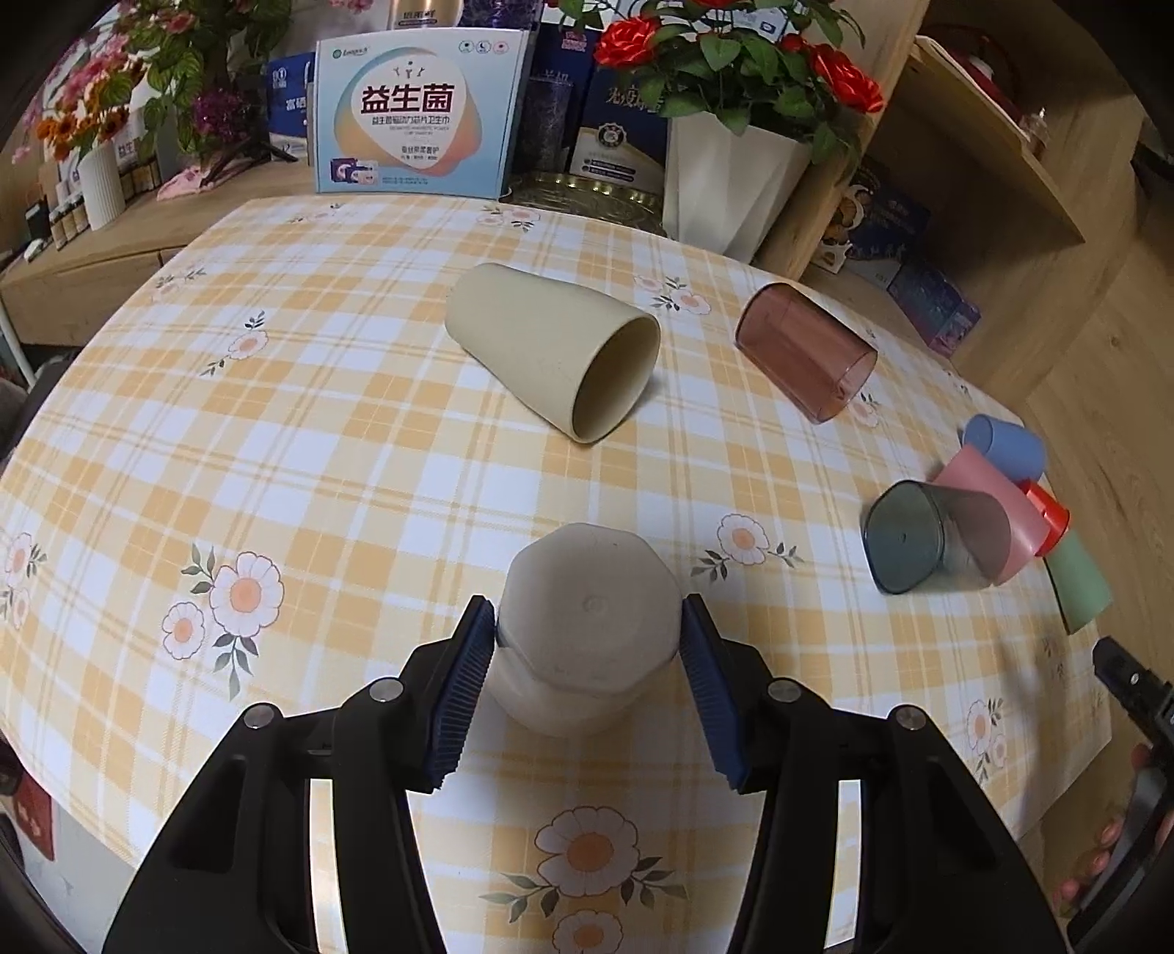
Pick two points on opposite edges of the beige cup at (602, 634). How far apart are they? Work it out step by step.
Real size: about 4.5 cm
Opposite edges: (497, 618), (678, 647)
Apparent size = sqrt((678 - 497)^2 + (647 - 618)^2) = 183 px
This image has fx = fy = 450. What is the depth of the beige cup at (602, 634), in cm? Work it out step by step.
Depth = focal length * real size / apparent size = 450 * 4.5 / 183 = 11.1 cm
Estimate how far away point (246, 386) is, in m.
0.21
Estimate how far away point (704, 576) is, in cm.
20.7
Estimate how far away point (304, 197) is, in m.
0.38
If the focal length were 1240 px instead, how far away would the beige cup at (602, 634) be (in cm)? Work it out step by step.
Depth = focal length * real size / apparent size = 1240 * 4.5 / 183 = 30.5 cm
